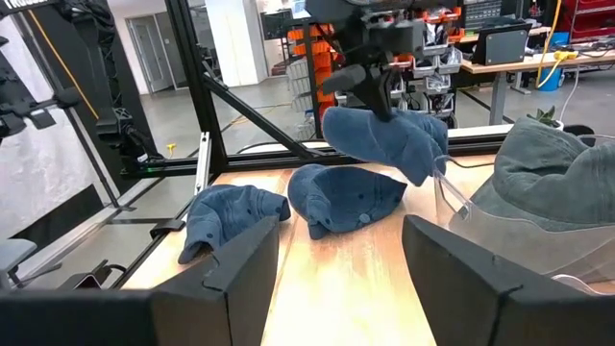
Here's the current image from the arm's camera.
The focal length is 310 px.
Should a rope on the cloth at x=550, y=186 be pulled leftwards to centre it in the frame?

yes

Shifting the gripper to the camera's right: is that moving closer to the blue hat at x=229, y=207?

no

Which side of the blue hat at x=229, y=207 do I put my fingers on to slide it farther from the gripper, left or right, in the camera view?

right

